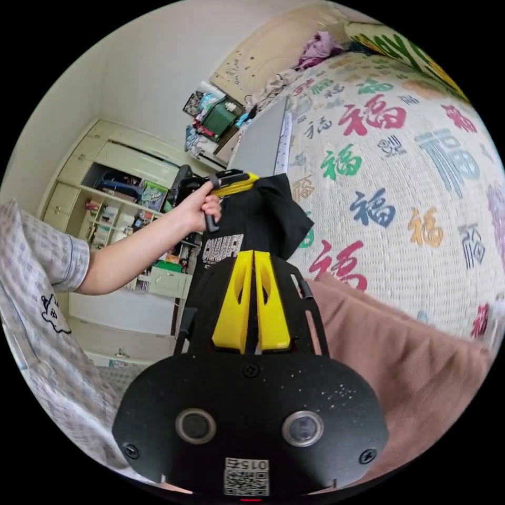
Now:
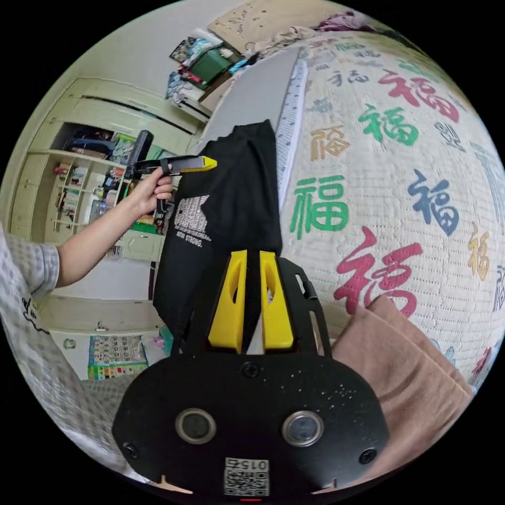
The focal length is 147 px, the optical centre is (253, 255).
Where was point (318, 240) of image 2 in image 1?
[298, 255]
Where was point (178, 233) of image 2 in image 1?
[206, 266]
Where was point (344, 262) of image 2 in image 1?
[313, 265]
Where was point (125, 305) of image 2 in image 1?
[147, 337]
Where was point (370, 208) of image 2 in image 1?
[326, 227]
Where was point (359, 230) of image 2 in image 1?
[320, 242]
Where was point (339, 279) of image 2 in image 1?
[311, 276]
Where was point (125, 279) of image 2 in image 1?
[150, 312]
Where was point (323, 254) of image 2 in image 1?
[301, 263]
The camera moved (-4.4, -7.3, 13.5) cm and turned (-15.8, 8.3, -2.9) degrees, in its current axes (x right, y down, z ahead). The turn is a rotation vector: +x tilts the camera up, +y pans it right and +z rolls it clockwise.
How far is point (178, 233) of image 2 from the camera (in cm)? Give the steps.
Match in image 1: (206, 266)
Lens distortion: too large to triangulate
Estimated depth ≈ 56.4 cm
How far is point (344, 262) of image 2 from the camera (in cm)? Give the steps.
Match in image 1: (313, 265)
Lens distortion: too large to triangulate
Estimated depth ≈ 19.3 cm
